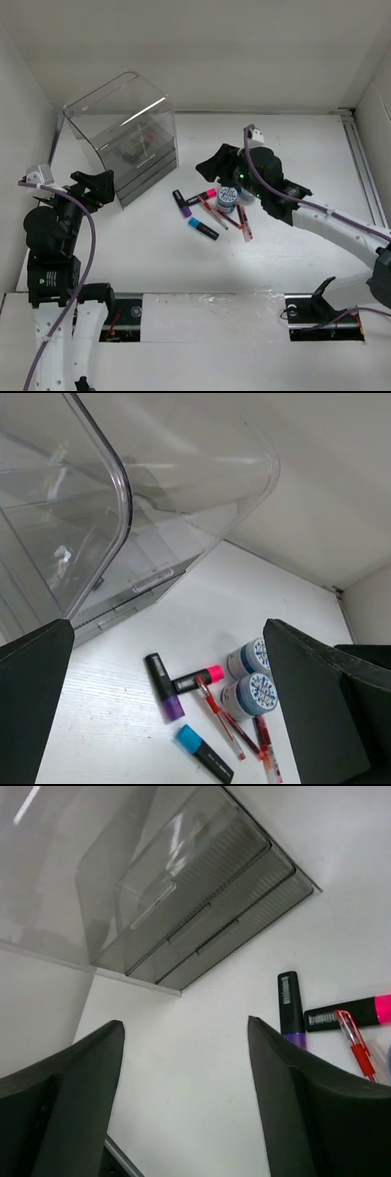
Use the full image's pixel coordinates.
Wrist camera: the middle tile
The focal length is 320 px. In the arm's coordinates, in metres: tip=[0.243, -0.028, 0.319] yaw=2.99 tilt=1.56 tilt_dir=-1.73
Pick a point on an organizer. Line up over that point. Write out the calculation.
Organizer: at (79, 511)
Going straight down, the gripper lands at: (26, 752)
Offset right in the picture: about -0.046 m (measured parallel to the ground, though from here the point appears right of the landing spot)
Offset up in the picture: about 0.109 m
Picture right, in the arm's axes = (cos(yaw), sin(yaw)) = (cos(2.99), sin(2.99)) = (-0.989, 0.151)
Picture up, in the arm's axes = (-sin(yaw), cos(yaw)) = (-0.151, -0.989)
Move = offset right * picture right + offset up * picture up = -0.046 * (-0.989, 0.151) + 0.109 * (-0.151, -0.989) = (0.029, -0.115) m
New position = tip + move = (0.243, -0.028) + (0.029, -0.115) = (0.272, -0.143) m
Length of the move = sqrt(0.029^2 + (-0.115)^2) = 0.119 m
Lined up before moving (within 0.02 m)? 0.119 >= 0.02, so no
